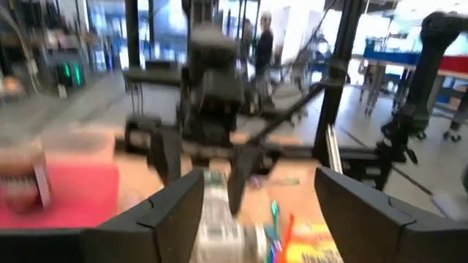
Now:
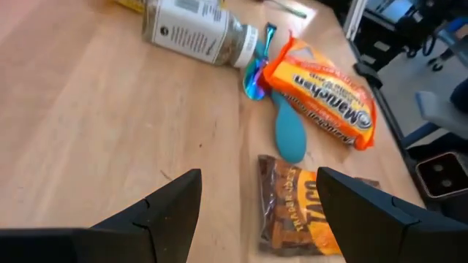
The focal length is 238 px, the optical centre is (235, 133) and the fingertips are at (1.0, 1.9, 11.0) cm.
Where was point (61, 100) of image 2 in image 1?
out of view
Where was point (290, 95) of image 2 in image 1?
out of view
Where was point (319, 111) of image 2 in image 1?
out of view
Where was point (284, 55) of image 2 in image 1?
[289, 236]
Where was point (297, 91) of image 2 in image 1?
out of view
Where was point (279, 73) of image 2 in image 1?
[290, 256]
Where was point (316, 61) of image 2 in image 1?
[315, 231]
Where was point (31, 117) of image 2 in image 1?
out of view
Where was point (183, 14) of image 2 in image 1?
[215, 246]
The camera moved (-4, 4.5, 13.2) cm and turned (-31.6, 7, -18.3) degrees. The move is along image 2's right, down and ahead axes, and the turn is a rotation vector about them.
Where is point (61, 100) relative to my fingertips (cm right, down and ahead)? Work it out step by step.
In image 1: out of view, so can't triangulate
Estimated depth ≈ 16.4 cm
Right of the camera ≈ -12.2 cm
Down from the camera ≈ -2.3 cm
From the fingertips = (right, down, depth) - fingertips = (-12.2, -2.3, 16.4) - (1.0, 1.9, 11.0) = (-13.2, -4.2, 5.4) cm
Is that point where the fingertips would close? no
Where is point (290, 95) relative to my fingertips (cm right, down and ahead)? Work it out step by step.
In image 1: out of view, so can't triangulate
Estimated depth ≈ 24.5 cm
Right of the camera = (x - centre x) · depth / focal length = (290 - 235) · 24.5 / 238 = 5.7 cm
Down from the camera = (y - centre y) · depth / focal length = (95 - 133) · 24.5 / 238 = -3.9 cm
From the fingertips = (right, down, depth) - fingertips = (5.7, -3.9, 24.5) - (1.0, 1.9, 11.0) = (4.7, -5.8, 13.5) cm
Is that point where the fingertips would close? no
